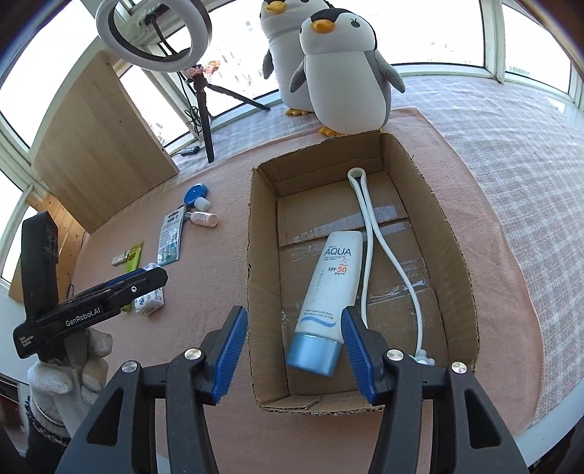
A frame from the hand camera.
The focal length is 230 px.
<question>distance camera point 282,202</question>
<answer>298 mm</answer>
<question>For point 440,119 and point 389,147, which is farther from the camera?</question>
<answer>Point 440,119</answer>
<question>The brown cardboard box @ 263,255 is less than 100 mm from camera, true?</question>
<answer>No</answer>
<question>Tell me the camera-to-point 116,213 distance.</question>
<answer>556 mm</answer>
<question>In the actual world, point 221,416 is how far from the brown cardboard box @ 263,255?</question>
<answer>196 mm</answer>
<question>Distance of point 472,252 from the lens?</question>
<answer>185 mm</answer>
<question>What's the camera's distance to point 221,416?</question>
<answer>199 mm</answer>
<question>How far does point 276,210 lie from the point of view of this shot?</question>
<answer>294 mm</answer>
